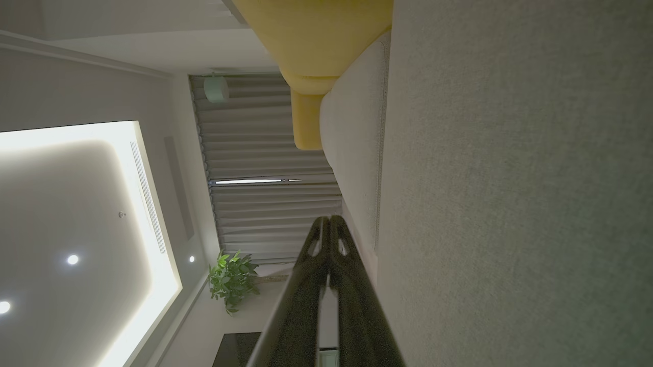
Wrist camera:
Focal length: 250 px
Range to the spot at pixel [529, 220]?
13cm
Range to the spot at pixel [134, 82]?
262cm
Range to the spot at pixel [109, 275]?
226cm
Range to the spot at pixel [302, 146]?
287cm
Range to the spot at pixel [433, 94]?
22cm
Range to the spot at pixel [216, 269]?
342cm
